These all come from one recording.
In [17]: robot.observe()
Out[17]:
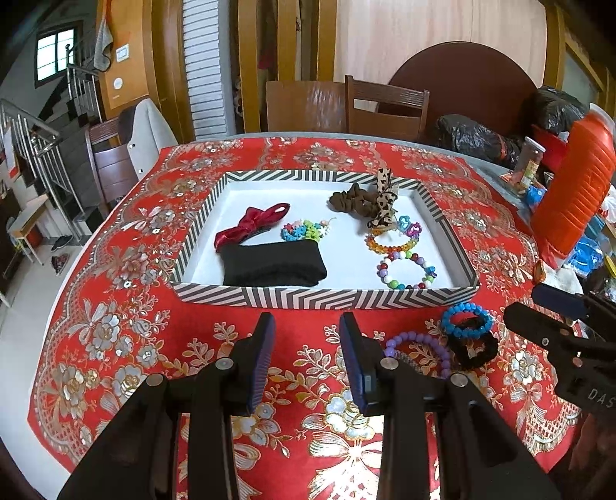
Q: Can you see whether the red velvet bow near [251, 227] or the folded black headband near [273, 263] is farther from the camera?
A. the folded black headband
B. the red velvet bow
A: B.
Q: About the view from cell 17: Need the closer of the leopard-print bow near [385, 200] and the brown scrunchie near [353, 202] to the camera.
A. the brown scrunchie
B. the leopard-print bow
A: B.
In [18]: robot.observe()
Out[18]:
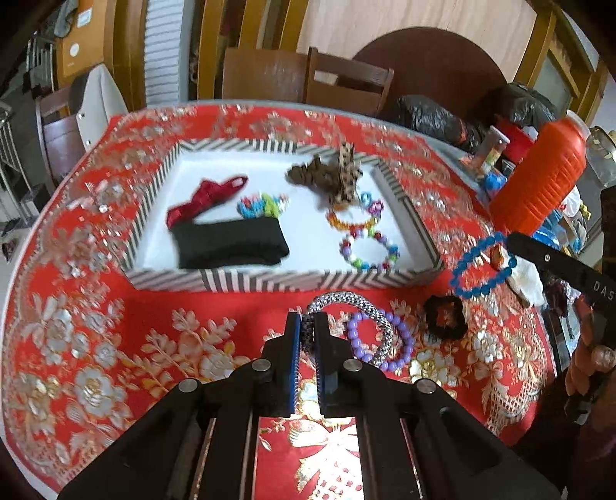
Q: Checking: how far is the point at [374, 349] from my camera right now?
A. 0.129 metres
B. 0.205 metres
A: B.
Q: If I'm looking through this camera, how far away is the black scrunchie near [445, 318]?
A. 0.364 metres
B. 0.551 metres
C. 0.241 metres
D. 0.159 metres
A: C.
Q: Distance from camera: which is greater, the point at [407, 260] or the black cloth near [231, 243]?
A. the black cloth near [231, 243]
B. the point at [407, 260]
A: B.
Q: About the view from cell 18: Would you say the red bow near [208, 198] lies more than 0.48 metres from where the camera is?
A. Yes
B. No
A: B.
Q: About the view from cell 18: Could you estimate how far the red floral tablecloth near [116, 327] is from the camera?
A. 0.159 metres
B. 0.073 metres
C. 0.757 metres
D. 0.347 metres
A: A.
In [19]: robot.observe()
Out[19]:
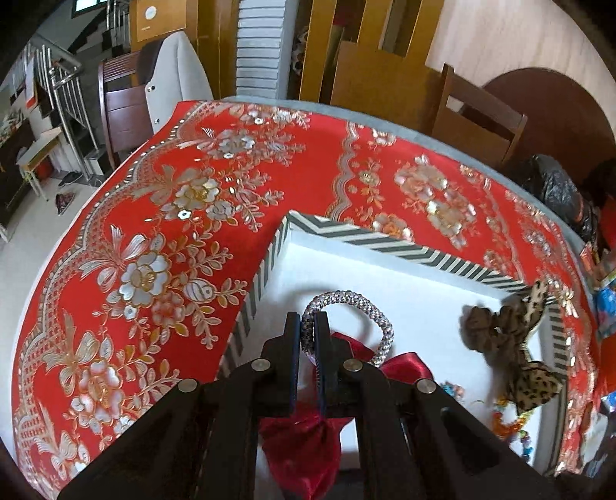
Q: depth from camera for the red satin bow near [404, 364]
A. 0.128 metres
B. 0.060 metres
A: A.
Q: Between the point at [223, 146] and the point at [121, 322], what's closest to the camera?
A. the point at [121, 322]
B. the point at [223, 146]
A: A.
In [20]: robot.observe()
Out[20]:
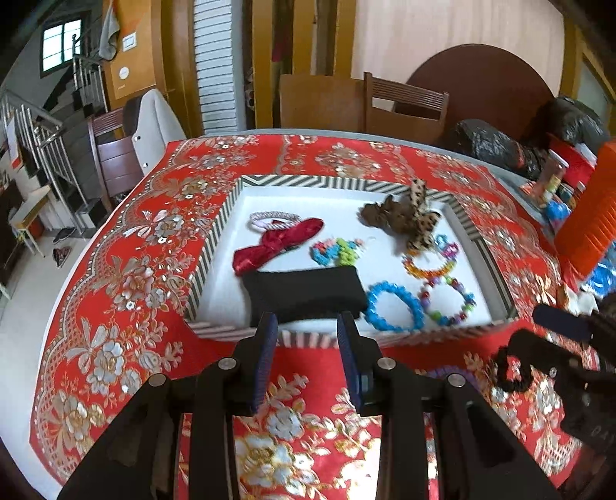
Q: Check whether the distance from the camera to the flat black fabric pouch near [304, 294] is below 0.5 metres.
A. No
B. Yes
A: B.
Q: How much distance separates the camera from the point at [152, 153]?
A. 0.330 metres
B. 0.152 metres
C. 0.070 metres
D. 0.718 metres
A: D.
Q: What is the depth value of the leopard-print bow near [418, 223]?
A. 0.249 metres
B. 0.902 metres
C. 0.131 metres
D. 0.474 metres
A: A.
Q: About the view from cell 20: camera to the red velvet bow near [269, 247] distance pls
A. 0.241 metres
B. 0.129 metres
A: A.
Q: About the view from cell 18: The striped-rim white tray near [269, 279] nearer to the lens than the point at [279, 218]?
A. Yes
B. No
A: A.
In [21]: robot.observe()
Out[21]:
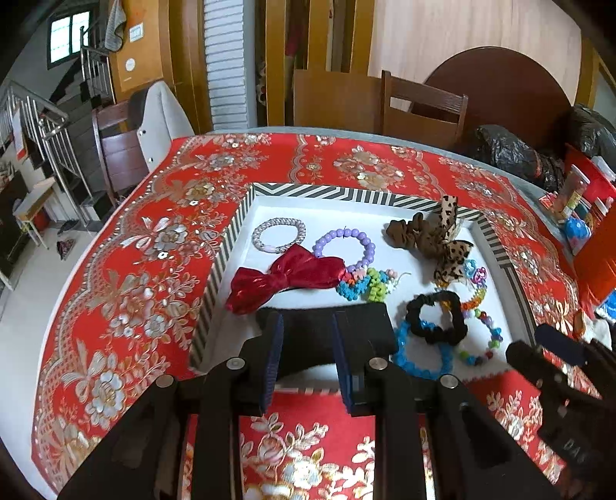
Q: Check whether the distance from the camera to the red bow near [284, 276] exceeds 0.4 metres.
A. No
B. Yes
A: A.
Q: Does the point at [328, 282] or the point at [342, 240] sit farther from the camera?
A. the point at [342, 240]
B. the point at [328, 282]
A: A.
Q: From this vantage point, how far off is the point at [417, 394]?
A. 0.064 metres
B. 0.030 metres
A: A.
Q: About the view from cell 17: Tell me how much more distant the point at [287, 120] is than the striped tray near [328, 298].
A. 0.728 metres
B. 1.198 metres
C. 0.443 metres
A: A.
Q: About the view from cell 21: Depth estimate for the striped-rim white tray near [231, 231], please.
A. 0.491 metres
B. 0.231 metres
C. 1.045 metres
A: B.
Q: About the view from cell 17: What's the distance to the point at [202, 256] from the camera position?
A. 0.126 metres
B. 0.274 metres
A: B.
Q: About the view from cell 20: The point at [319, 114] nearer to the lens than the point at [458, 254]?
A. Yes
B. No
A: B.
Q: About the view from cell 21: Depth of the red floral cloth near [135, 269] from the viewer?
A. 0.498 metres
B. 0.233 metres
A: B.
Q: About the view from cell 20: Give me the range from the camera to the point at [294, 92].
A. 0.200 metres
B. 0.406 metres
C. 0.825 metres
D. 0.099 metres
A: C.
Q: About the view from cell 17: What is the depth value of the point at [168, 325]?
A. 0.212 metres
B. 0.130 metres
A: A.
